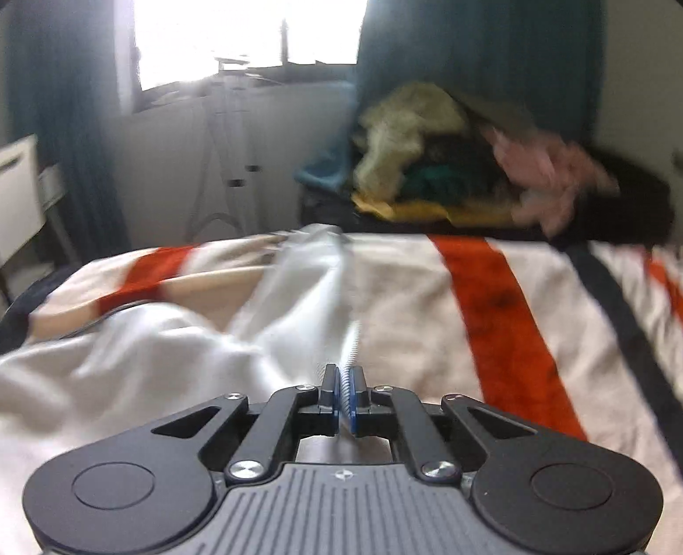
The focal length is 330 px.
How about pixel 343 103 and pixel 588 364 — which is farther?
pixel 343 103

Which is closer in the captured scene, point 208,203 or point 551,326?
point 551,326

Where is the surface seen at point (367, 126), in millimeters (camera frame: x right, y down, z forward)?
(97, -583, 1166)

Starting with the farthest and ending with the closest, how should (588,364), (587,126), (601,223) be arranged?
(587,126)
(601,223)
(588,364)

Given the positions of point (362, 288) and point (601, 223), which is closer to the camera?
point (362, 288)

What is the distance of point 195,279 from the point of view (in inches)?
13.45

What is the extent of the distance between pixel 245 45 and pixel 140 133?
0.630 m

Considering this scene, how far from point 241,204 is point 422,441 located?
1494mm

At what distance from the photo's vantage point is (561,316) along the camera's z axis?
1.094 feet

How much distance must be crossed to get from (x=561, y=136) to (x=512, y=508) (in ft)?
6.247

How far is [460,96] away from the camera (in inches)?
44.82

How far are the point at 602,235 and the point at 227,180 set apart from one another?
4.873 ft

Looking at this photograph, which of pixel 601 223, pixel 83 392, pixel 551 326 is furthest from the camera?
pixel 601 223

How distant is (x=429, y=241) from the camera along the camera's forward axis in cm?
44.5

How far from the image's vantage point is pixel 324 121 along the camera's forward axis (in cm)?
132.2

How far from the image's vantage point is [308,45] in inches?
48.96

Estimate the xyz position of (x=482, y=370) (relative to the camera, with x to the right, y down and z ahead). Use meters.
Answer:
(0.135, 0.088, 0.285)

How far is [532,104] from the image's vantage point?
1.254 meters

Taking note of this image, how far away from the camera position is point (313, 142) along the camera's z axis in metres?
1.358

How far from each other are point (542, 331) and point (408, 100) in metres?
1.074

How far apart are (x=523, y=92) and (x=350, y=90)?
2.761 ft

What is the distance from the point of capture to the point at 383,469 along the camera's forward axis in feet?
0.193

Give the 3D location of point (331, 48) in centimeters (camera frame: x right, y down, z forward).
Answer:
(-5.0, -106.9, 125.6)
